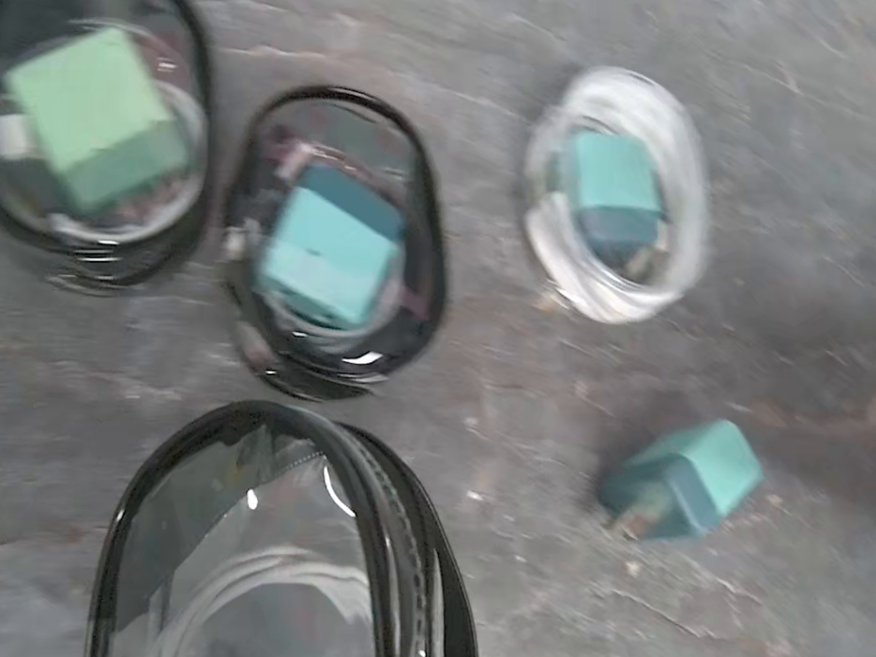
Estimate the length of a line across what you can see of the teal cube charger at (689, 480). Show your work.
Actual size ≈ 5.9 cm
Edge pixels: (615, 527), (748, 444)
Apparent size = √((748 − 615)² + (527 − 444)²) = 157 px
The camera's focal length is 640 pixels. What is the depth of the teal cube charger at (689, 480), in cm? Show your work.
Depth = focal length × actual size ÷ apparent size = 640 × 5.9 ÷ 157 = 24.1 cm
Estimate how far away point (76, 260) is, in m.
0.196
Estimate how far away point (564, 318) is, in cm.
28.9
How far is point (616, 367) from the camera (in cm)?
29.2
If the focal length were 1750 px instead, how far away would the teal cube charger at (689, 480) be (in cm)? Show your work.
Depth = focal length × actual size ÷ apparent size = 1750 × 5.9 ÷ 157 = 65.8 cm
